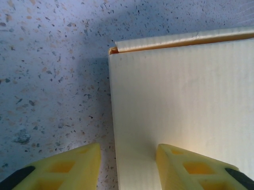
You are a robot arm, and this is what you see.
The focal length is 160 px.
Q: how far sideways is the box at (182, 91) from the tool tip
I need it in cm.
A: right: 3.4 centimetres
Q: How far to go forward till I'm level with the box at (182, 91)? I need it in cm.
A: 2.3 centimetres
Q: in the cam frame, jaws up or down toward the box at (182, 91)
A: up
